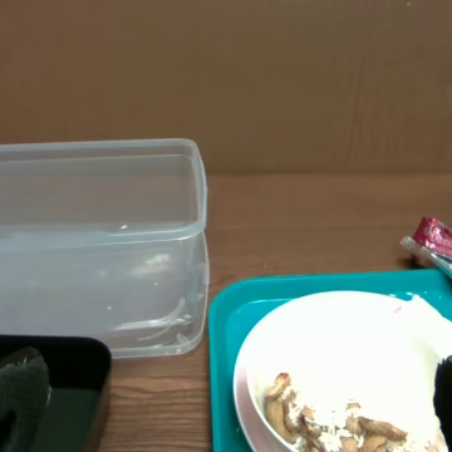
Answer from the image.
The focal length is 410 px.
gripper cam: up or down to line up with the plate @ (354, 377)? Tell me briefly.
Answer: Direction: down.
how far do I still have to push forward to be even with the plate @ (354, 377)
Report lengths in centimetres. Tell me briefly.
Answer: Around 13.2cm forward.
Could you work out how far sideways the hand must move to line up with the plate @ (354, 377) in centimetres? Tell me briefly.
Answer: Looks like 7.6cm right.
